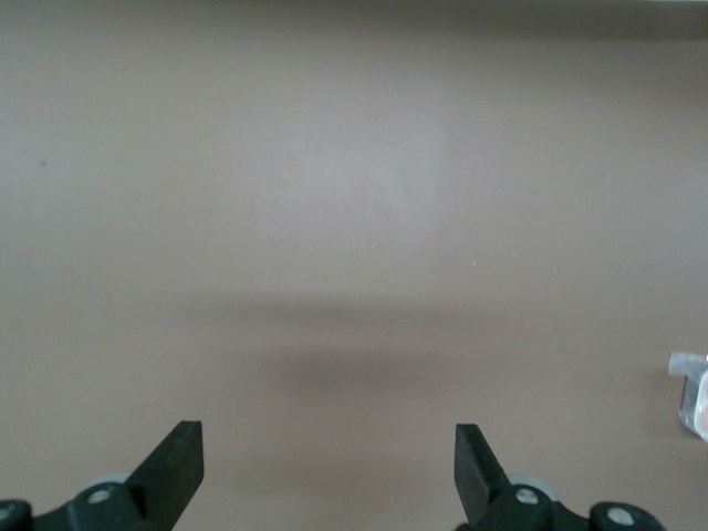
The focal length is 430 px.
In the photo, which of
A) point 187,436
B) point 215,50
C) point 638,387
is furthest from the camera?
point 638,387

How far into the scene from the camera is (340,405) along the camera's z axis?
59.8cm

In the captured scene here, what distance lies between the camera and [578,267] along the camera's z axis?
1.892ft

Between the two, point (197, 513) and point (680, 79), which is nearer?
point (680, 79)

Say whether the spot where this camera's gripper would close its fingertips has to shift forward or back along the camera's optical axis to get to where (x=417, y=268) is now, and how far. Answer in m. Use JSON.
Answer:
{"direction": "forward", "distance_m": 0.412}

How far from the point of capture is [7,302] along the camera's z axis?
1.906 feet

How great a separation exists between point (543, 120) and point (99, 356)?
68.0 cm

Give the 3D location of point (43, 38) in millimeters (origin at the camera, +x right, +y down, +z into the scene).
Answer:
(-400, -296, 543)

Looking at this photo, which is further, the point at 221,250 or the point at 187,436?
the point at 221,250

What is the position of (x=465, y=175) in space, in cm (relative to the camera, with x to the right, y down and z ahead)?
(14.2, -12.5, 56.3)

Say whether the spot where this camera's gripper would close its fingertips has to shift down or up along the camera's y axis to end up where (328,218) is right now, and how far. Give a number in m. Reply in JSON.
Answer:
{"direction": "up", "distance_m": 0.131}

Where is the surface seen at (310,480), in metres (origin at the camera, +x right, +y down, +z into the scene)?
(-0.068, 0.301, 0.611)

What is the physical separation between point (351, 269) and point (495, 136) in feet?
0.840

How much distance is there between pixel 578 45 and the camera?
545 mm

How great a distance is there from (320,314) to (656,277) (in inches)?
18.13

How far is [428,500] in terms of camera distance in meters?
0.614

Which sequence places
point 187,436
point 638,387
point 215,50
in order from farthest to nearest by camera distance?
point 638,387 > point 215,50 > point 187,436

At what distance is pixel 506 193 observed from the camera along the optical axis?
56.5cm

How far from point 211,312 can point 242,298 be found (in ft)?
0.155

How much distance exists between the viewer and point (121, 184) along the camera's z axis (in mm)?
563

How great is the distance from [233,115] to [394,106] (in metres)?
0.208

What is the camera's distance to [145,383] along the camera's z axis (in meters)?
0.594

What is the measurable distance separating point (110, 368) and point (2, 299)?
0.171m

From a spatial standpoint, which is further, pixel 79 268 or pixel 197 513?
pixel 197 513

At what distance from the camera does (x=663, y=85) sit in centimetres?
55.0

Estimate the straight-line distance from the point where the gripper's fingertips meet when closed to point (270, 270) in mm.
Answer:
430

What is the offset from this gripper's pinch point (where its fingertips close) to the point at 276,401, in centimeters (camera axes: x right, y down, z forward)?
(-10.3, 12.0, 43.3)
